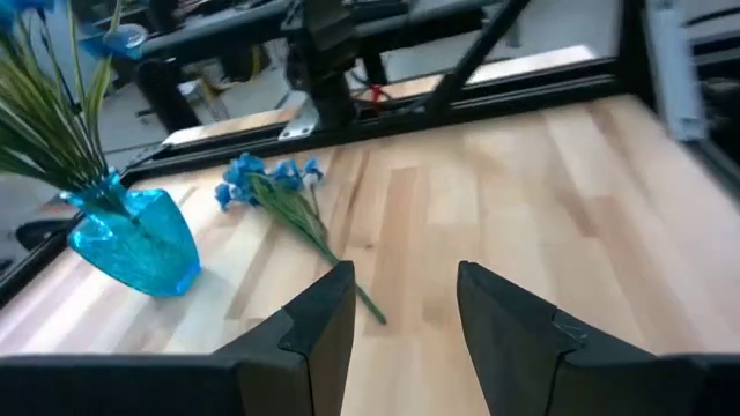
Which way is the teal vase at (x=132, y=237) from the fingertips, left or right, and how far?
(A) 8.7 in right
(B) 8.7 in left
(B) 8.7 in left
From the tips of the fingers, how far forward along the approach axis is the teal vase at (x=132, y=237)?
(A) 5.3 in
(B) 3.6 in
(C) 11.6 in
(D) 7.9 in
(D) 7.9 in
